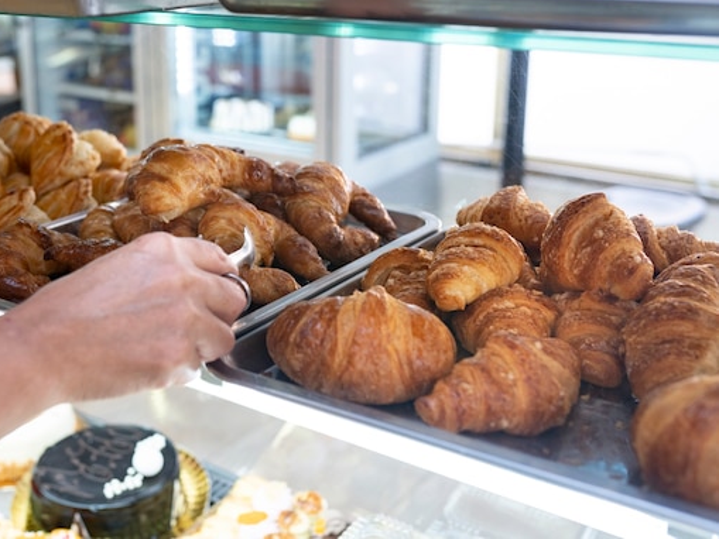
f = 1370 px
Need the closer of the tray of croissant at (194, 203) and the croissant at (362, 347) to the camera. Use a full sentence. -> Looking at the tray of croissant at (194, 203) and the croissant at (362, 347), the camera sits closer to the croissant.
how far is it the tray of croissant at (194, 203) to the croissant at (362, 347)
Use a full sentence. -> The segment joining the tray of croissant at (194, 203) and the croissant at (362, 347) has a length of 23 centimeters.
